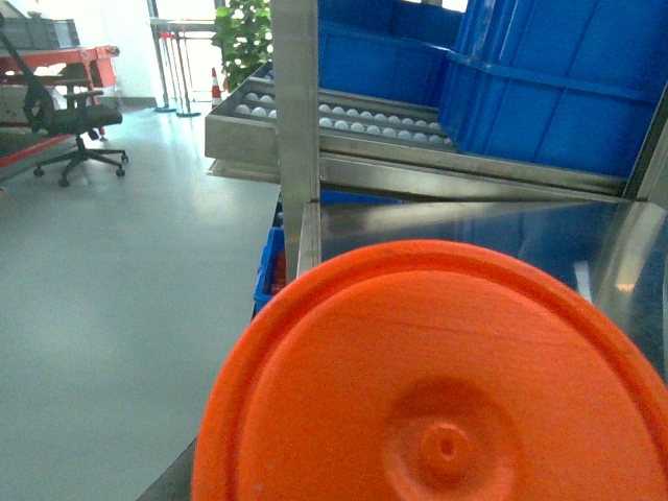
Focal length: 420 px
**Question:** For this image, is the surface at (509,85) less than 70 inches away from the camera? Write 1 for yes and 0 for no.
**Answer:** 1

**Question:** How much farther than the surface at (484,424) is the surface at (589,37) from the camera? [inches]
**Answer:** 24.8

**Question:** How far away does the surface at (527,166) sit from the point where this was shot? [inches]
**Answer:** 30.1

